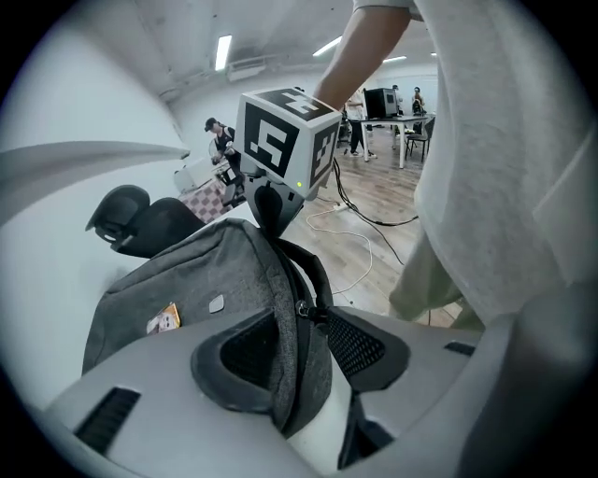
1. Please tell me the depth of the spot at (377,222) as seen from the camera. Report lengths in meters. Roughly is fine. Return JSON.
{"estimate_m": 1.24}
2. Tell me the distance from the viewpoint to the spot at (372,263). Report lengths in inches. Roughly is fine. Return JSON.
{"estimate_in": 38}
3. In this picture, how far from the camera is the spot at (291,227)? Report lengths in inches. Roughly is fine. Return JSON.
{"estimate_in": 61}
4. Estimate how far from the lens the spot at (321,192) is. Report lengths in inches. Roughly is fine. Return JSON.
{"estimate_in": 75}
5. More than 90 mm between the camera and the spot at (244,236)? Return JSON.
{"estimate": true}
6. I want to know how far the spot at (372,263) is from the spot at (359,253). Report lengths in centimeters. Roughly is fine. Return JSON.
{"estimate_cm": 14}
